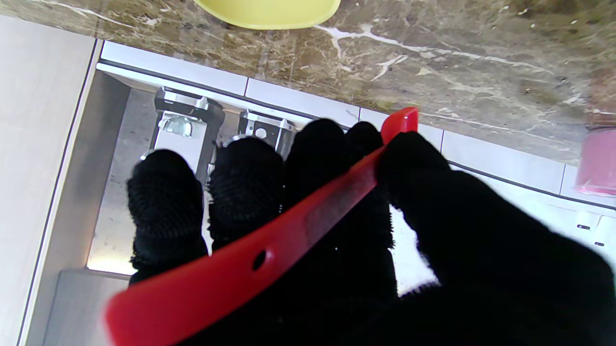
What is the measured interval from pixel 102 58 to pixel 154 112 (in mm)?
115

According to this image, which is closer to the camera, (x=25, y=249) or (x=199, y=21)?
(x=199, y=21)

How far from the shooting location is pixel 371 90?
354mm

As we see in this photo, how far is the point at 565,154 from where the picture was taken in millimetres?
470

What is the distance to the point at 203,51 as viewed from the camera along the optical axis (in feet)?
1.081

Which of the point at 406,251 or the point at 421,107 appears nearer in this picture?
the point at 421,107

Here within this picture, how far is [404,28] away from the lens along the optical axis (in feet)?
0.695

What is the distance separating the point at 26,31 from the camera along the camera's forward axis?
1.281 ft

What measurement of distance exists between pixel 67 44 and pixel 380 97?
0.503 metres

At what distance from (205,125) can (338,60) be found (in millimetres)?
278

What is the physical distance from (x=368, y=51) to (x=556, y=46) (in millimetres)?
143

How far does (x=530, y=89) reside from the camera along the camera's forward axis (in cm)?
26.8

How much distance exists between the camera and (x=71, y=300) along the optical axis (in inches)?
16.42

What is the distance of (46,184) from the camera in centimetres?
41.7

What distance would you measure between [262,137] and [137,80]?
230 mm

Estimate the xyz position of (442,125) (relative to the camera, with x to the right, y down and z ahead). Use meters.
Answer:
(0.244, -0.079, 0.445)

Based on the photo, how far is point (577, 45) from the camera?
19.0 centimetres

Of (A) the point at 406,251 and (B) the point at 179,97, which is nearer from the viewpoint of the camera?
(B) the point at 179,97

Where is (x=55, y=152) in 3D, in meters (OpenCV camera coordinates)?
(-0.396, -0.032, 0.422)

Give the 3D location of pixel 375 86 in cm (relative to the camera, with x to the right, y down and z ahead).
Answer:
(9.8, -11.0, 33.7)

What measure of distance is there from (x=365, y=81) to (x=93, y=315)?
0.548 m

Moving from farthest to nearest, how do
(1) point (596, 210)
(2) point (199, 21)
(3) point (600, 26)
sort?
(1) point (596, 210) → (2) point (199, 21) → (3) point (600, 26)

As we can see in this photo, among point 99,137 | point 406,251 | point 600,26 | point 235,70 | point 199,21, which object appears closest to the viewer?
point 600,26
